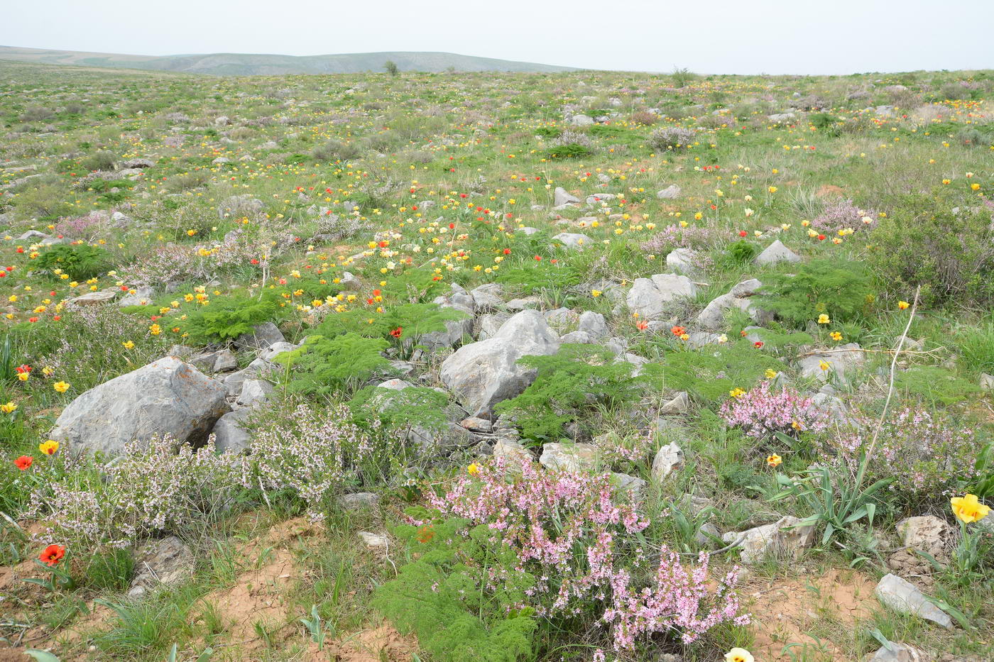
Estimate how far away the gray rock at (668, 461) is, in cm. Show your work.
Endpoints: (652, 475), (680, 448)
Real span: about 21.5 cm
Span in the image = sqrt((680 - 652)^2 + (475 - 448)^2) = 39 px
Focal length: about 520 px
Distance from the camera = focal length * real span / span in the image = 520 * 21.5 / 39 = 286.7 cm
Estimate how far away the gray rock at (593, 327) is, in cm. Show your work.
Endpoints: (577, 328), (608, 328)
Real span: about 26.1 cm
Span in the image = 608 - 577 = 31 px
Distance from the camera = focal length * real span / span in the image = 520 * 26.1 / 31 = 437.8 cm
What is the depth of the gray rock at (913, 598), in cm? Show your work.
Endpoints: (878, 582), (953, 627)
Real span: about 34.6 cm
Span in the image = sqrt((953 - 878)^2 + (627 - 582)^2) = 87 px
Distance from the camera = focal length * real span / span in the image = 520 * 34.6 / 87 = 206.8 cm
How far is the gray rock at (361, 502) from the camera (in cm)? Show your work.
Endpoints: (337, 501), (380, 498)
Real span: about 24.0 cm
Span in the image = sqrt((380 - 337)^2 + (501 - 498)^2) = 43 px
Distance from the camera = focal length * real span / span in the image = 520 * 24.0 / 43 = 290.2 cm
